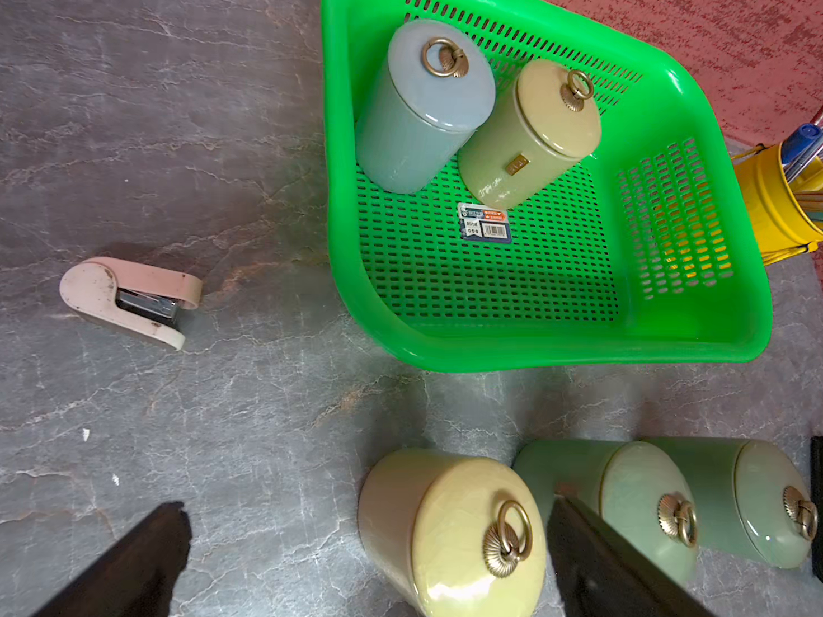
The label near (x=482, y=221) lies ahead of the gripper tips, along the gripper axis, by 27.9 centimeters.
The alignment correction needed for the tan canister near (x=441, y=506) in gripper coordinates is 3.5 centimeters right and 7.4 centimeters down.
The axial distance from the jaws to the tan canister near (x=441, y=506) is 5.8 centimeters.
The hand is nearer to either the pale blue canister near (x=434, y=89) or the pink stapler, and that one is the pink stapler.
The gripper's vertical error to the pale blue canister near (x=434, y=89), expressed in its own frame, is 9.4 centimeters up.
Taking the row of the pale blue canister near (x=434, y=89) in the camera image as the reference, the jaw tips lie below it.
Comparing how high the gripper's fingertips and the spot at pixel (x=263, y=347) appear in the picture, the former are lower.
